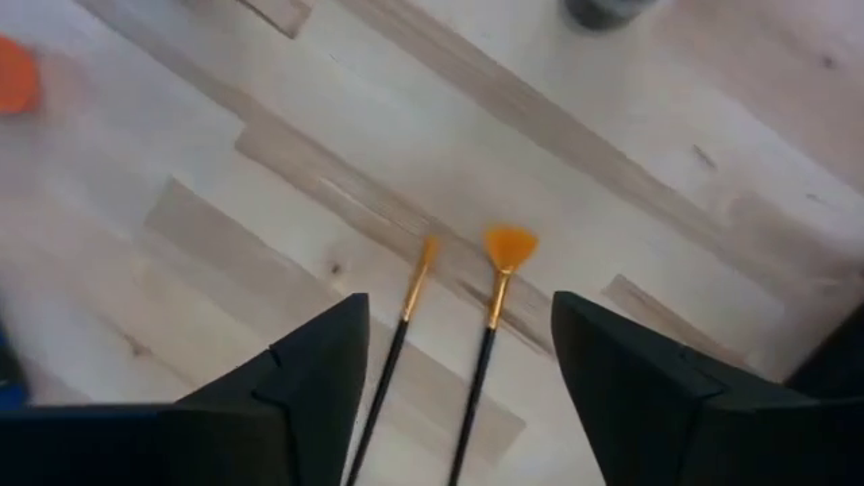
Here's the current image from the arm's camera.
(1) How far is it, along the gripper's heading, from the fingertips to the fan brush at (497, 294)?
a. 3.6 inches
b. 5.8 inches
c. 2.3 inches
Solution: a
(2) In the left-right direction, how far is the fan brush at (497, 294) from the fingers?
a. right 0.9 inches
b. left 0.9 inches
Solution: a
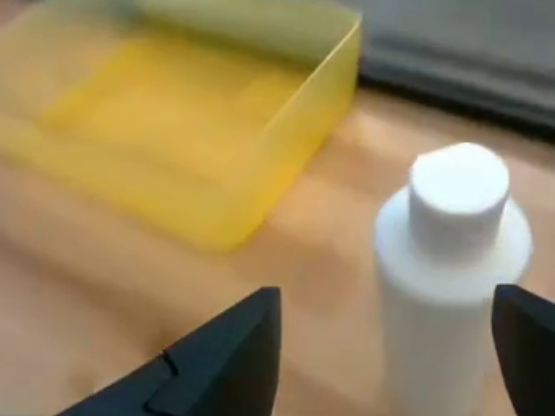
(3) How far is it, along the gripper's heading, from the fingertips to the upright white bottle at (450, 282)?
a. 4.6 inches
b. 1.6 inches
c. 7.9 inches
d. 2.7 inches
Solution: b
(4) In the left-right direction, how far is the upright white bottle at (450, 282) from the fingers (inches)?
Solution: Right 0.7 inches
